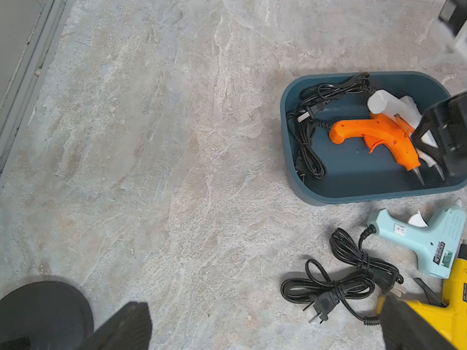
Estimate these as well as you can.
Prompt: Which way, and how far, should the hand shift sideways to be centered on the yellow glue gun at (x=452, y=315) in m?
Response: My estimate is 0.211 metres to the right.

Prompt: Depth reading at the pale blue glue gun at (x=433, y=239) in m?
Response: 0.347 metres.

Prompt: Compute the distance between the fingertips and the orange glue gun at (x=380, y=130). In m, please.
Response: 0.344 metres in a straight line.

Prompt: Compute the distance along the gripper's forward axis from the finger tips to the yellow glue gun at (x=452, y=315). In m, please.
Response: Roughly 0.143 metres.

Prompt: The yellow glue gun at (x=452, y=315): how far above or below the gripper axis, as the wrist camera sees it in m?
Response: Jog 0.211 metres down.

Prompt: how far left-right is the pale blue glue gun at (x=433, y=239) relative to the hand
In m, please.
Response: I'd say 0.206 metres to the right.

